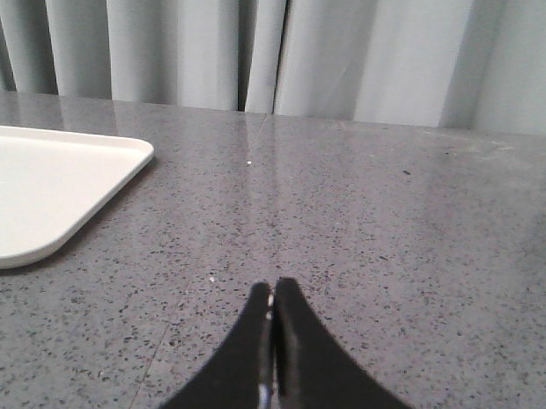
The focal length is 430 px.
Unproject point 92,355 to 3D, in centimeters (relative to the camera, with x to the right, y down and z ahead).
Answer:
(-8.5, 7.2, 20.8)

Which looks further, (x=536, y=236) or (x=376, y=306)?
(x=536, y=236)

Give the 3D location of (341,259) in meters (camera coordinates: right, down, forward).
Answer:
(0.046, 0.037, 0.296)

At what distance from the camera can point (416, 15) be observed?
1.878 ft

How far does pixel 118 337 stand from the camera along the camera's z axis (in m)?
0.220

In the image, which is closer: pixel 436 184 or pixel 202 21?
pixel 436 184

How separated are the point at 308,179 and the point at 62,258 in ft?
0.737

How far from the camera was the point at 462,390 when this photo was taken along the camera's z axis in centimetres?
20.4

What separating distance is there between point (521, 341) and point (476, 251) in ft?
0.299

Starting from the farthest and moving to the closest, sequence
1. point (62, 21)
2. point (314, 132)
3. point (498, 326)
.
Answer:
point (62, 21), point (314, 132), point (498, 326)

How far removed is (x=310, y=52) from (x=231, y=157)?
220mm

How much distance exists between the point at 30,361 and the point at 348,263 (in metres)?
0.188

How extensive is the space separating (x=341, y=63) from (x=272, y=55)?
100mm

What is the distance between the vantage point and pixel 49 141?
0.446 metres

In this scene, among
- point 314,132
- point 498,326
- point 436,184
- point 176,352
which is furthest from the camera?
point 314,132

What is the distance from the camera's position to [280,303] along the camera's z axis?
0.100m

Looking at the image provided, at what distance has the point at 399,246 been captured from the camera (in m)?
0.315

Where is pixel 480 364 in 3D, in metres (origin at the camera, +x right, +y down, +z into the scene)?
(0.103, 0.079, 0.219)

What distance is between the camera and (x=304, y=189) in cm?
39.5

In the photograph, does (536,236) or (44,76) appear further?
(44,76)

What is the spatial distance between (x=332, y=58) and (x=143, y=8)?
270mm

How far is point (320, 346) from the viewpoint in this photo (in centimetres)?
8.2

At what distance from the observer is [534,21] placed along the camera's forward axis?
57.1cm
